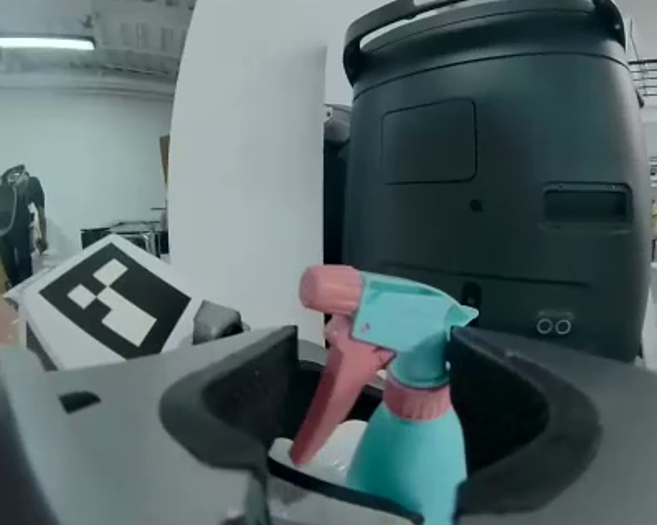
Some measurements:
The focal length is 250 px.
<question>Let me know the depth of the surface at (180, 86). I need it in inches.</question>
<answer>10.2</answer>
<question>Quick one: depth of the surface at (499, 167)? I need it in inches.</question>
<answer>10.1</answer>
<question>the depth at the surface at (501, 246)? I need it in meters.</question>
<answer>0.277</answer>
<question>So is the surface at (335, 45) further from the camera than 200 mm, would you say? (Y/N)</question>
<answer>Y.</answer>
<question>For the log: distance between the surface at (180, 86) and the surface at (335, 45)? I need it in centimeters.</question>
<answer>31.1</answer>
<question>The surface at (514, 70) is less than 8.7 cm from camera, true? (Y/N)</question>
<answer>N.</answer>
